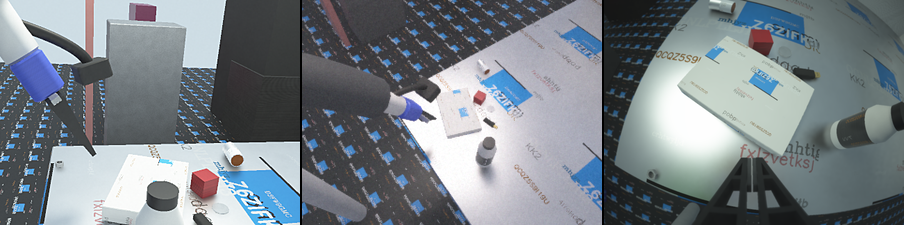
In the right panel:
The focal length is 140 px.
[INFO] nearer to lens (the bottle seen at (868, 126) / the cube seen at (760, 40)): The bottle
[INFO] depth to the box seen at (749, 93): 16.6 cm
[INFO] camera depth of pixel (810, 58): 23.4 cm
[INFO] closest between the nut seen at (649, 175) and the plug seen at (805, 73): The nut
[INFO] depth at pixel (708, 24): 22.1 cm
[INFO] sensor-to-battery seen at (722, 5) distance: 21.7 cm
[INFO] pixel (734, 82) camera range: 16.8 cm
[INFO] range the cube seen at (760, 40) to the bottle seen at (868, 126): 18.0 cm
